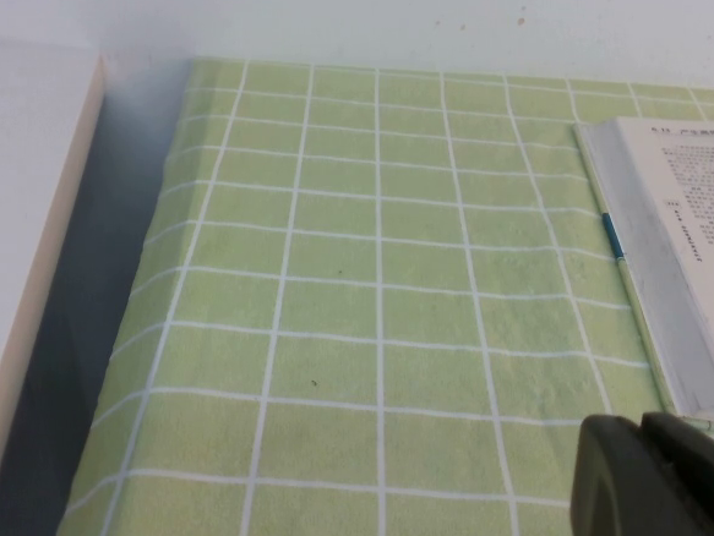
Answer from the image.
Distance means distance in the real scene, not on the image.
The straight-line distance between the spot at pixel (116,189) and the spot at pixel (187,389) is 369 mm.
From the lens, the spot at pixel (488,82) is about 577 mm away.
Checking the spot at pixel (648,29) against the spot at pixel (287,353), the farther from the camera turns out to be the spot at pixel (648,29).
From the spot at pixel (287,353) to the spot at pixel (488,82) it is 332 mm.
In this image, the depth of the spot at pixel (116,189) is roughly 631 mm.
